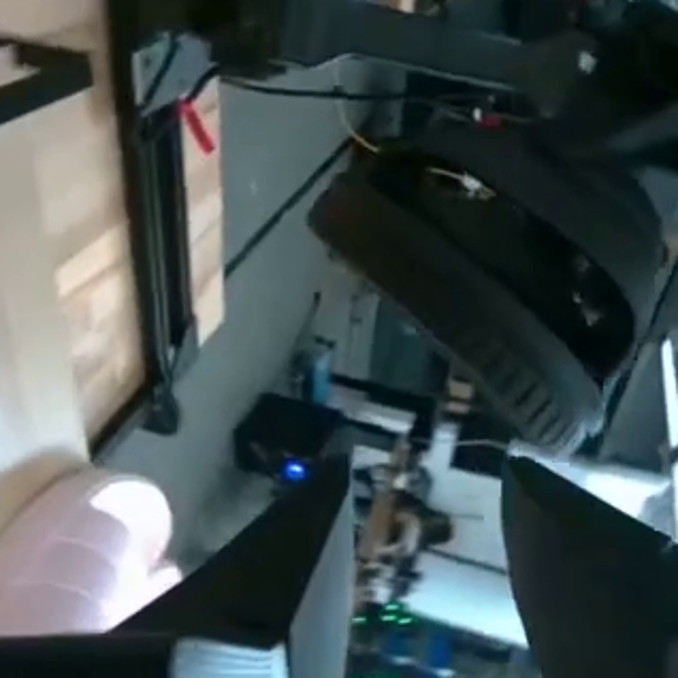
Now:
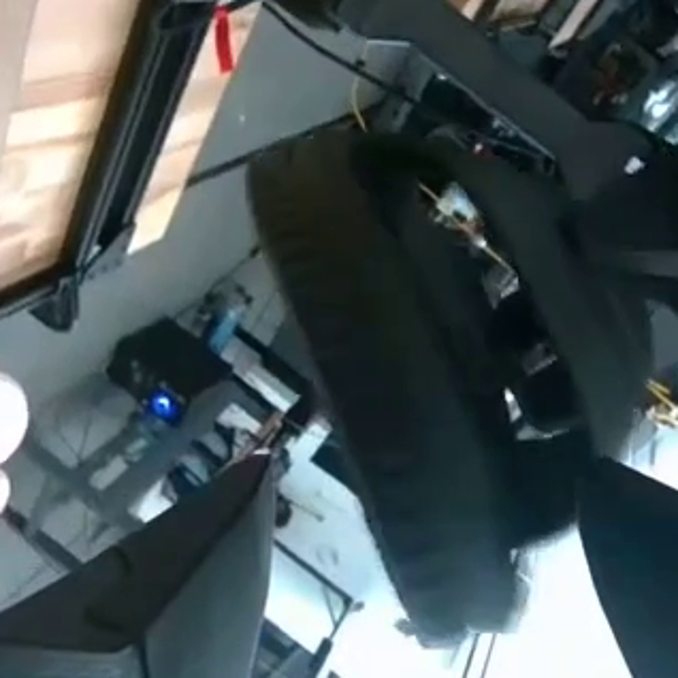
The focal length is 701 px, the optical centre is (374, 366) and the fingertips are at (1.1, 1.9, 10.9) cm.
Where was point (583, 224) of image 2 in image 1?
[552, 140]
